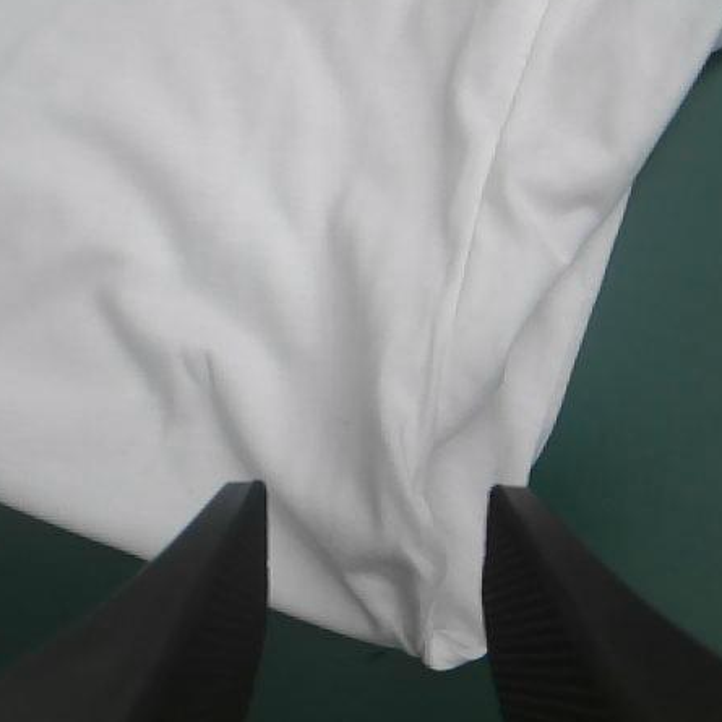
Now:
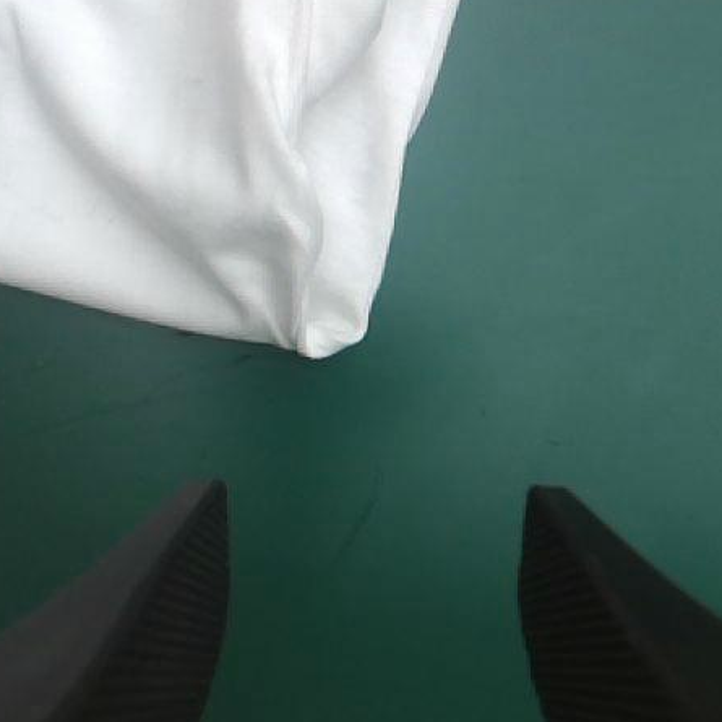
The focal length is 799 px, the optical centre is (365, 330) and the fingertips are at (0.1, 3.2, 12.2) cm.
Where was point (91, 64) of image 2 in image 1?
[265, 399]
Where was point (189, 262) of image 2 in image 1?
[332, 574]
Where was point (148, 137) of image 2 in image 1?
[304, 467]
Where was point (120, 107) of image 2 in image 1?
[284, 438]
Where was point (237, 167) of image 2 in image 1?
[372, 506]
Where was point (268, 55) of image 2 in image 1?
[401, 416]
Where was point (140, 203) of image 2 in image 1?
[294, 520]
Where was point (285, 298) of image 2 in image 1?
[412, 616]
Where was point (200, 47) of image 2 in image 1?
[350, 394]
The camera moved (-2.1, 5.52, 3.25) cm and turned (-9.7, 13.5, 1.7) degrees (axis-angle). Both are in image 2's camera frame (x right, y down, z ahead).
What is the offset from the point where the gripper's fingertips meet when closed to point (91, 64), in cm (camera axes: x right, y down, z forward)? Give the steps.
In image 1: (265, 399)
Lens distortion: small
Without the rotation = (265, 399) rotated by (9.7, -13.5, -1.7) degrees = (64, 269)
Shift in y = 269 - 64 = 205 px
Pixels from centre = 269 - 330 = -61 px
Depth = (focal length × move down - pixels from centre × move ahead) / shift = (799 × 5.52 - (-61) × 3.25) / 205 = (4410.48 - (-198.25)) / 205 = 4608.73 / 205 = 22.5 cm
Right of the camera = (x - centre x) × depth / focal length = (91 - 365) × 22.5 / 799 = -7.7 cm
Down from the camera = (y - centre y) × depth / focal length = (64 - 330) × 22.5 / 799 = -7.5 cm
Offset = (right, down, depth) - fingertips = (-7.7, -7.5, 22.5) - (0.1, 3.2, 12.2) = (-7.8, -10.7, 10.3) cm
If I closed now, would that point be between the fingertips? no
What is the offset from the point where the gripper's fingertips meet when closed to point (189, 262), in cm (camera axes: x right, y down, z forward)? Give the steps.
In image 1: (332, 574)
Lens distortion: small
Without the rotation = (332, 574) rotated by (9.7, -13.5, -1.7) degrees = (148, 441)
Shift in y = 441 - 262 = 179 px
Pixels from centre = 441 - 330 = 111 px
Depth = (focal length × move down - pixels from centre × move ahead) / shift = (799 × 5.52 - 111 × 3.25) / 179 = (4410.48 - 360.75) / 179 = 4049.73 / 179 = 22.6 cm
Right of the camera = (x - centre x) × depth / focal length = (189 - 365) × 22.6 / 799 = -5.0 cm
Down from the camera = (y - centre y) × depth / focal length = (262 - 330) × 22.6 / 799 = -1.9 cm
Offset = (right, down, depth) - fingertips = (-5.0, -1.9, 22.6) - (0.1, 3.2, 12.2) = (-5.1, -5.1, 10.4) cm
If I closed now, would that point be between the fingertips? no
